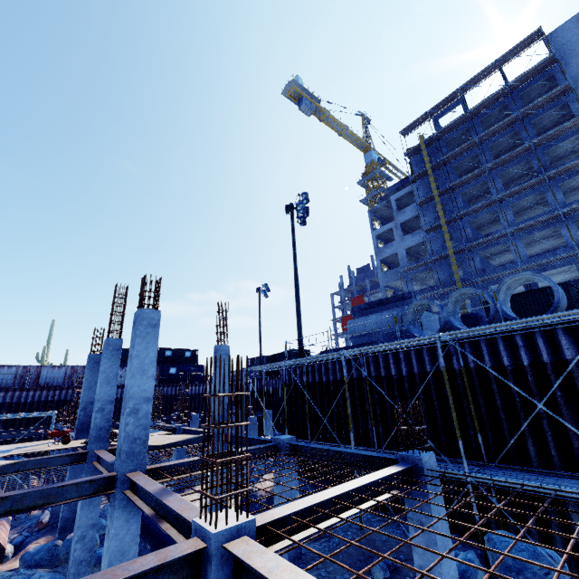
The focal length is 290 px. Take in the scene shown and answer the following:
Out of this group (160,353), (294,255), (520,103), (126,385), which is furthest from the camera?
(160,353)

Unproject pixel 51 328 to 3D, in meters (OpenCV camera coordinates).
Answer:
(-33.79, 5.58, 41.03)

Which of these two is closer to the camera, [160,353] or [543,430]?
[543,430]

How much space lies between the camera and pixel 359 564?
8750mm

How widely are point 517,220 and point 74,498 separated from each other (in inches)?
1759

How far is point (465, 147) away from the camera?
34062mm

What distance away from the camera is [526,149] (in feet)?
97.1

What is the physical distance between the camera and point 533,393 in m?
8.55

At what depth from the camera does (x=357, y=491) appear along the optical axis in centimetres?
535

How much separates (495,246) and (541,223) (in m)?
4.24

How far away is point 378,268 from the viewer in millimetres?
41938

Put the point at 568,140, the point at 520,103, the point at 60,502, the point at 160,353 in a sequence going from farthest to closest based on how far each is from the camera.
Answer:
the point at 160,353
the point at 520,103
the point at 568,140
the point at 60,502

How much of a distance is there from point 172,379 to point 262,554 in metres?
39.6

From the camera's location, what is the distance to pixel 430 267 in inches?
1420

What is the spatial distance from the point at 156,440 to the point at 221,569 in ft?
35.1

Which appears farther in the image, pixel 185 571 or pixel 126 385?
pixel 126 385

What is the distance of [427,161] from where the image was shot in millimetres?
36250

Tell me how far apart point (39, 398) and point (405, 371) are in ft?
112

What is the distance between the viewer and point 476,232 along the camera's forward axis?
36.1 m

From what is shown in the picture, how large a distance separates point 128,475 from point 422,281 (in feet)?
138

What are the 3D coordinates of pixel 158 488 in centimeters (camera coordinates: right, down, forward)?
(-260, 394, 575)

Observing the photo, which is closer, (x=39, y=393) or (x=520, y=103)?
(x=39, y=393)

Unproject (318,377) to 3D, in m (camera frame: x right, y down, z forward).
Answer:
(1.55, 4.65, 15.25)
